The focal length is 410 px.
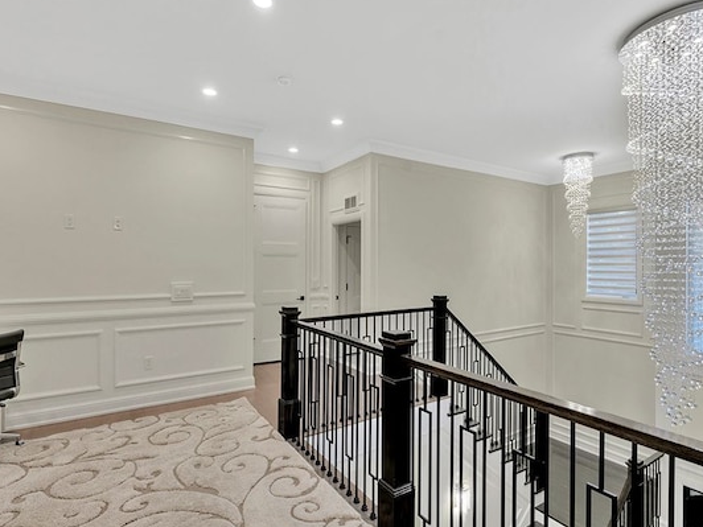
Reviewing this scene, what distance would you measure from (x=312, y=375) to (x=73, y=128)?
3056mm

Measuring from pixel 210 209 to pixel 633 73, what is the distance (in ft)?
12.6

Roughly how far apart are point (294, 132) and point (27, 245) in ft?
9.00

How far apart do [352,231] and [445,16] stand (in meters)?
3.80

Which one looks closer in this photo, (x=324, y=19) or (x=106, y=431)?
(x=324, y=19)

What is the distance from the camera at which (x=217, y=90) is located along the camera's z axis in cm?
370

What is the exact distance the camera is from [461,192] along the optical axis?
5.80 m

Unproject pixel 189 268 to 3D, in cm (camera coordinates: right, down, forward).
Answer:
(-165, 6, 431)

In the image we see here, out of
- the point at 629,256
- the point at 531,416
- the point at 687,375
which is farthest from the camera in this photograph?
the point at 629,256

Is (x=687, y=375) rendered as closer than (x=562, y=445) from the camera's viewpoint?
Yes

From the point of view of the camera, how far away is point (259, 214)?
5.72 metres

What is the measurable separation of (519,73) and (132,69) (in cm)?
304

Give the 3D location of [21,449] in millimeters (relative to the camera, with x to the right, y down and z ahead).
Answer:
(-2439, 1385, 3126)

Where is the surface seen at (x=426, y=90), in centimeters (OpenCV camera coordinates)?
(65, -150, 362)

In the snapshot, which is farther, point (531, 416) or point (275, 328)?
point (275, 328)

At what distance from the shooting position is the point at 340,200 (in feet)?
18.7

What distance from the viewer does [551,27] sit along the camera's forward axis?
2642 mm

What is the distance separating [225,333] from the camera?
447cm

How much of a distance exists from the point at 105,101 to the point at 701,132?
4774mm

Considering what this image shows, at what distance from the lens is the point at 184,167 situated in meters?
4.29

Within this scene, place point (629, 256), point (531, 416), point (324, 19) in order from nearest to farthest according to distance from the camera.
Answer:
point (324, 19), point (531, 416), point (629, 256)

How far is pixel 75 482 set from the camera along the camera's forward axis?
264 centimetres

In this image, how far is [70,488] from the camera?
2.59 m
